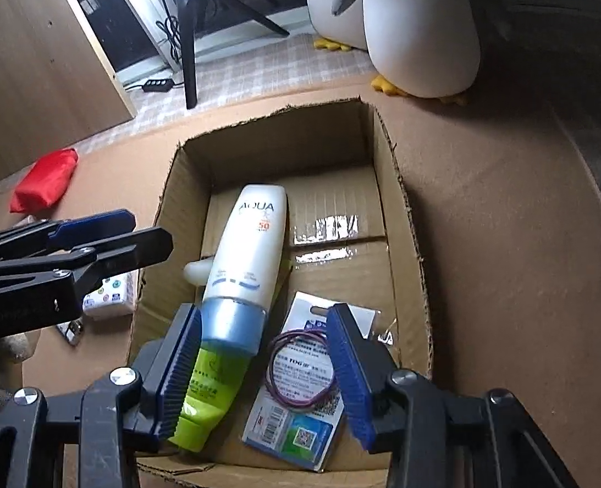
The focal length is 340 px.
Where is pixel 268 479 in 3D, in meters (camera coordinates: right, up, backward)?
(-0.015, -0.143, -0.169)

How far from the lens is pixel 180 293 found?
248 millimetres

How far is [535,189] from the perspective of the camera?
0.767 ft

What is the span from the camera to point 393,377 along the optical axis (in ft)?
0.26

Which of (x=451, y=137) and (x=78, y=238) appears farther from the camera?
(x=451, y=137)

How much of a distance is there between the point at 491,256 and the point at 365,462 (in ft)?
0.54

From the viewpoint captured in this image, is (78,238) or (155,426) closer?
(155,426)

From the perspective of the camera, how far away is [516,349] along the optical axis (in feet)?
0.61

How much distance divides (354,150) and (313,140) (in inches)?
1.45

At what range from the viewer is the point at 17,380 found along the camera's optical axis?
5.31 inches

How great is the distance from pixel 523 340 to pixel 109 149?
0.53m

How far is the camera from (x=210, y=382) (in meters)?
0.21

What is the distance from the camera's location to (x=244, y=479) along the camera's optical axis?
16.3 cm

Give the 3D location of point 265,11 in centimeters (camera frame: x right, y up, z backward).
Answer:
(-4.8, 37.6, -45.5)

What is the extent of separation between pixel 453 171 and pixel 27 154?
2.354 ft

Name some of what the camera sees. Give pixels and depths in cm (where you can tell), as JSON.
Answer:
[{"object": "green tube", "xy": [211, 387], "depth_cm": 20.5}, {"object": "blue card packet", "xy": [299, 415], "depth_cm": 19.1}, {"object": "open cardboard box", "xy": [409, 228], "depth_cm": 18.3}, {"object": "purple hair tie", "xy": [305, 371]}, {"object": "white sunscreen tube", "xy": [250, 250], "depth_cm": 23.1}, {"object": "small tube", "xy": [74, 329]}]

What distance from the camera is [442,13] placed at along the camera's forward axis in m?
0.21

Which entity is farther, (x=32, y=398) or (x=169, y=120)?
(x=169, y=120)
